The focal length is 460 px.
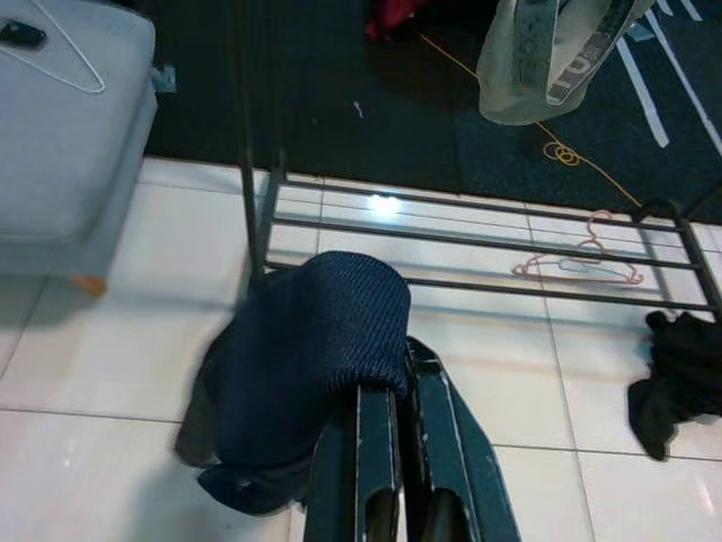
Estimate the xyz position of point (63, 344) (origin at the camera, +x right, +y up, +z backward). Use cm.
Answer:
(-54.5, -13.1, -81.1)

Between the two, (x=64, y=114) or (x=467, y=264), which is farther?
(x=467, y=264)

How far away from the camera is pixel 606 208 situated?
1.168 meters

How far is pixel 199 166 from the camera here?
1.047 meters

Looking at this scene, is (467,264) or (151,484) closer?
(151,484)

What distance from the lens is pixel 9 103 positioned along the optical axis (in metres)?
0.641

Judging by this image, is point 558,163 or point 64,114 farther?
point 558,163

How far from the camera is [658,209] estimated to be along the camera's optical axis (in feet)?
3.688

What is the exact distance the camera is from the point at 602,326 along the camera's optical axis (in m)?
1.004

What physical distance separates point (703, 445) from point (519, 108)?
86.0 centimetres

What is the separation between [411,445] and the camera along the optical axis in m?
0.074

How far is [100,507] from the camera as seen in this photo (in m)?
0.699

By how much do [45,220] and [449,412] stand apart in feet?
2.209

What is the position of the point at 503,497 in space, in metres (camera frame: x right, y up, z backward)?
(0.020, -0.033, -0.067)

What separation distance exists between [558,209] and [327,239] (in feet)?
1.941

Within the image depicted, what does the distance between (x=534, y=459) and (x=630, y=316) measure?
0.424 meters

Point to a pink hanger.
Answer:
[570, 265]

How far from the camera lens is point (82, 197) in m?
0.613
